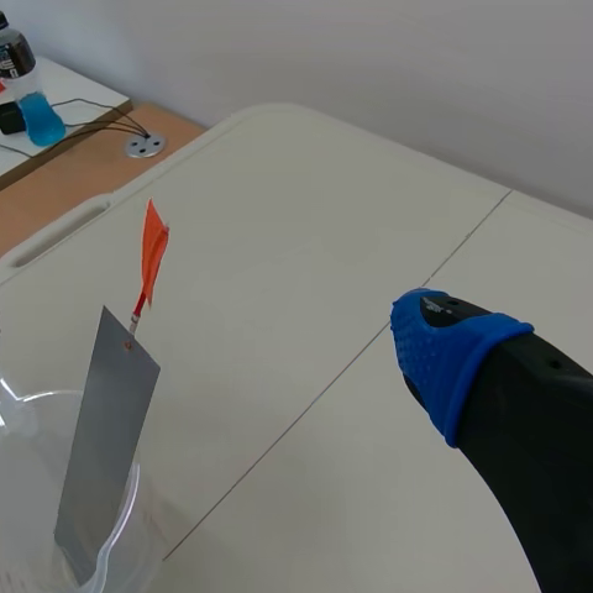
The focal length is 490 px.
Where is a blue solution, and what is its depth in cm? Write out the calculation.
Pixel: (47, 130)
Edges: (26, 126), (55, 111)
Span in pixels = √((55 − 26)² + (126 − 111)²) = 33 px
Real span ≈ 6.0 cm
Depth = focal length × real span / span in pixels = 490 × 6.0 / 33 = 89.1 cm
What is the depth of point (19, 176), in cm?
88.7
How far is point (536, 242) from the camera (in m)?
0.355
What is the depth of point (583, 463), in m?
0.065
